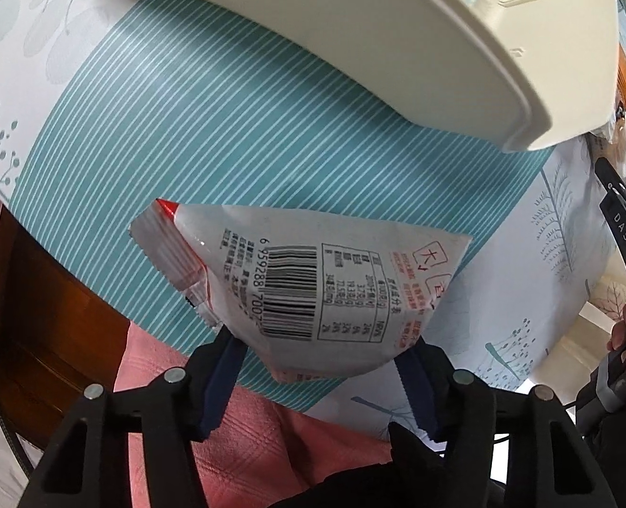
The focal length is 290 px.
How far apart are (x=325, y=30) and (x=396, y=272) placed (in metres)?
0.08

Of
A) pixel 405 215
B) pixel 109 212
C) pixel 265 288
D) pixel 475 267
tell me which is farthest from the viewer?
pixel 475 267

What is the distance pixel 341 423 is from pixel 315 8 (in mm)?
240

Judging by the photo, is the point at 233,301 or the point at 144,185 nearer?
the point at 233,301

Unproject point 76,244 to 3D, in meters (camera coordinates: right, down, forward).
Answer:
(-0.118, -0.004, 0.110)

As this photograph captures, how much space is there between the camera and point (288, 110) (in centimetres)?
11.3

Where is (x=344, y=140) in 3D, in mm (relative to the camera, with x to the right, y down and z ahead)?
(14, -51, 123)

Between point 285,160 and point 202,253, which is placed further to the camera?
point 285,160

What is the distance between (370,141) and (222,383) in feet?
0.38

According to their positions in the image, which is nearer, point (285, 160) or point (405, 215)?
point (285, 160)

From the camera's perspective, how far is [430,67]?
0.199ft

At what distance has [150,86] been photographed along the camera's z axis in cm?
9.6

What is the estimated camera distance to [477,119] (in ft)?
0.23

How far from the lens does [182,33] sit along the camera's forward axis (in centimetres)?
9.0

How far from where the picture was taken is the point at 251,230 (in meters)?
0.08

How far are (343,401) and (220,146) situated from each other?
6.87 inches

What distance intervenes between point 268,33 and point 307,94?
34mm

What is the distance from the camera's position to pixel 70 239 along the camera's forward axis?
0.356 feet

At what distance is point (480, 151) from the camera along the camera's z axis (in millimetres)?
139

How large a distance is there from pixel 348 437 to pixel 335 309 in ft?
0.60

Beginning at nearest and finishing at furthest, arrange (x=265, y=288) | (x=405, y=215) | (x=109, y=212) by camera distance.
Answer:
(x=265, y=288), (x=109, y=212), (x=405, y=215)

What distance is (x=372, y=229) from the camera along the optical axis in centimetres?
9.2

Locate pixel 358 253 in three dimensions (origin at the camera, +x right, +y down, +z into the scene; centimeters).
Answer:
(1.3, 0.0, 8.6)
